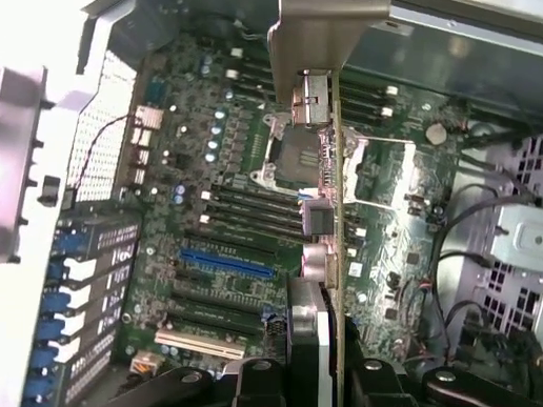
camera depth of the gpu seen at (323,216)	130 millimeters
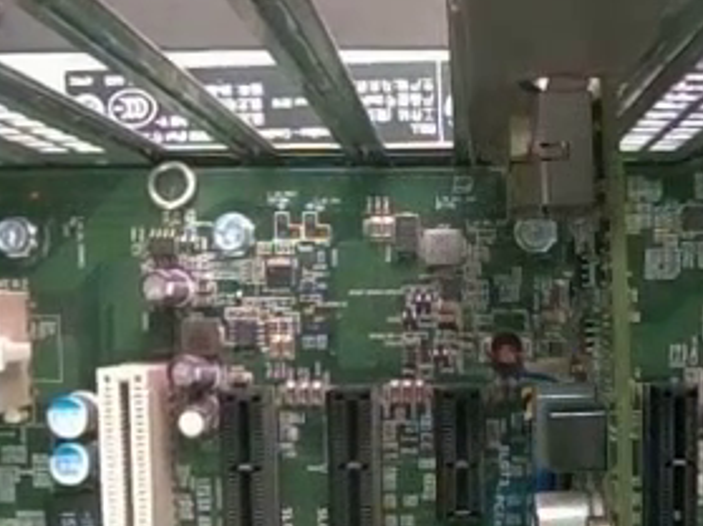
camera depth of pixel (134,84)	139 millimeters
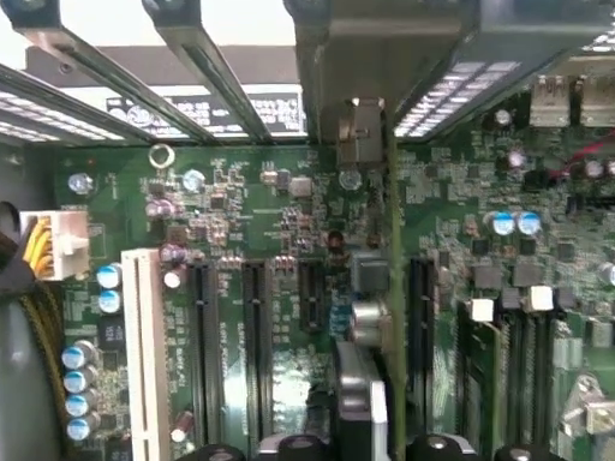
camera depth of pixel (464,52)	78 millimeters
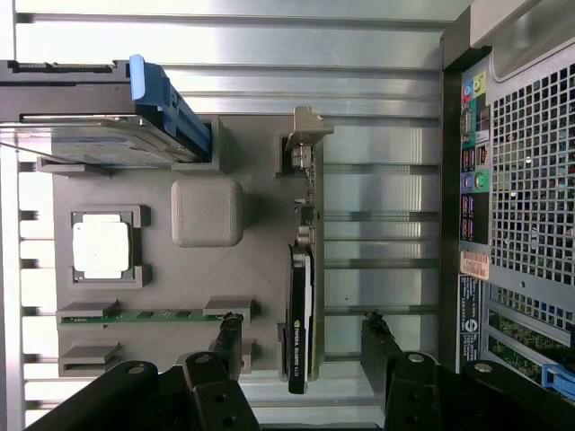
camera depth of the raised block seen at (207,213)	146 millimeters
